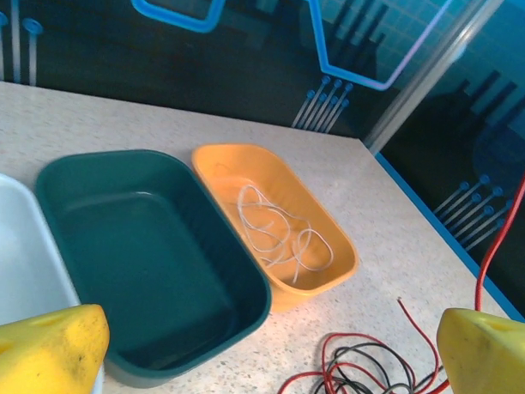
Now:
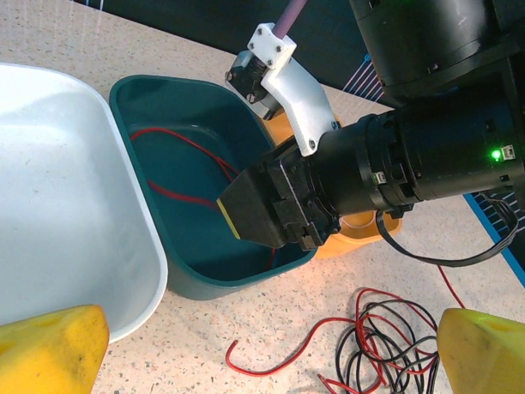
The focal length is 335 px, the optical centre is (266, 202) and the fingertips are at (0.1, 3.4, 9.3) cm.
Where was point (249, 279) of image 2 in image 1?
[204, 356]
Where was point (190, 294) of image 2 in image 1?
[139, 384]
